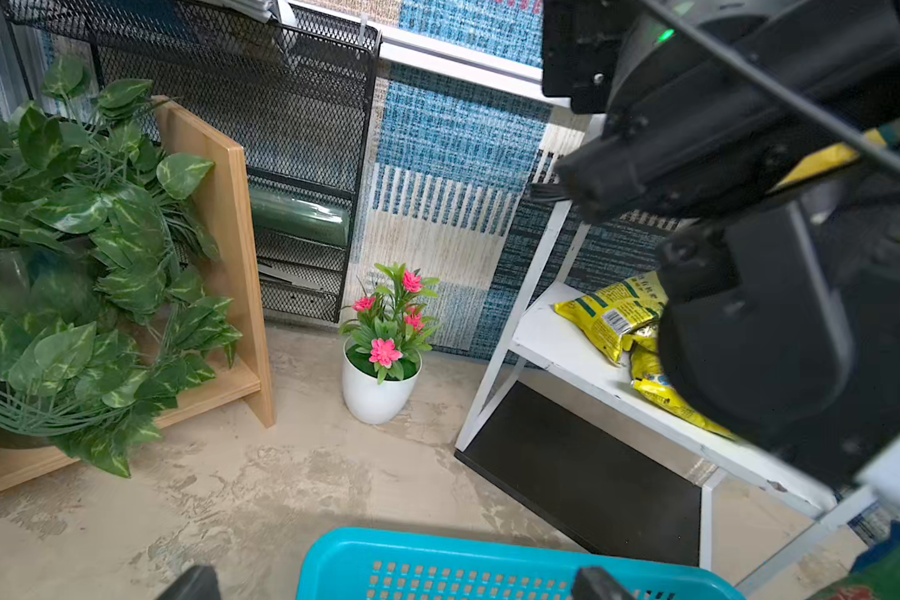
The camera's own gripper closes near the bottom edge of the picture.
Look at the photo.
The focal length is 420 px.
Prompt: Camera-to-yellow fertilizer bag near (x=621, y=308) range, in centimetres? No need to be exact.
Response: 43 cm

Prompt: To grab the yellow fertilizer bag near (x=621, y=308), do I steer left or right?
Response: right

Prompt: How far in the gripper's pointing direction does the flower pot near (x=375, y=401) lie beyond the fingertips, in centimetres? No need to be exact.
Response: 37 cm

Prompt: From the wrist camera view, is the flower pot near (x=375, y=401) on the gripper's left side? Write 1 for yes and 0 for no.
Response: 1

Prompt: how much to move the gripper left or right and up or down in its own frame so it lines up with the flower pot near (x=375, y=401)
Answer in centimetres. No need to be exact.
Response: left by 3 cm / down by 20 cm

